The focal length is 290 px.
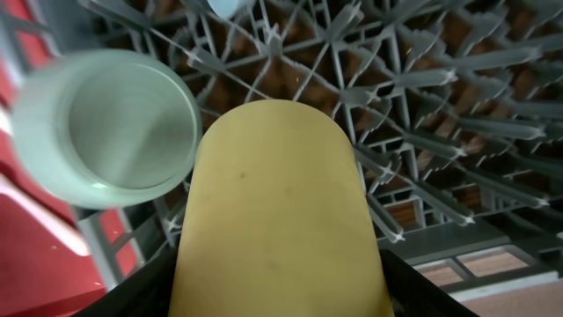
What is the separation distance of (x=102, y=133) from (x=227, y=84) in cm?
12.5

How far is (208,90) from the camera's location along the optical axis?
0.858 feet

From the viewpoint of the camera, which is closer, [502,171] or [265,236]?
[265,236]

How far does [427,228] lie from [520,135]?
0.382 feet

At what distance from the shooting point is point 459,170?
0.283 metres

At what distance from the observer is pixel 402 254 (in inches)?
10.37

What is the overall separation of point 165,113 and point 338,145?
13.8 centimetres

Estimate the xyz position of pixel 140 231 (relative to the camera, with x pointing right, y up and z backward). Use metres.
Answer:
(-0.122, -0.064, -0.249)

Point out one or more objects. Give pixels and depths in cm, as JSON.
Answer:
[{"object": "cup", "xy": [274, 211], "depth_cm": 7.7}, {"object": "mint bowl", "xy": [105, 128], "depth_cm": 16.7}]

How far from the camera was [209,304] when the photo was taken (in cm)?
6.7

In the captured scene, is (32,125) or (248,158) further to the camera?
(32,125)

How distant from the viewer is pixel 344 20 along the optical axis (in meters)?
0.208

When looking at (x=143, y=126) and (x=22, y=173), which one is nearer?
(x=143, y=126)

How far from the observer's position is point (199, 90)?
0.264m

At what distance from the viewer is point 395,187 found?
0.280 meters

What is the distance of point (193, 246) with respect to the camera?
79mm

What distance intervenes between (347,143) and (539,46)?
25.2 centimetres

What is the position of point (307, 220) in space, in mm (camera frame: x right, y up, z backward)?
(8, -17, -76)
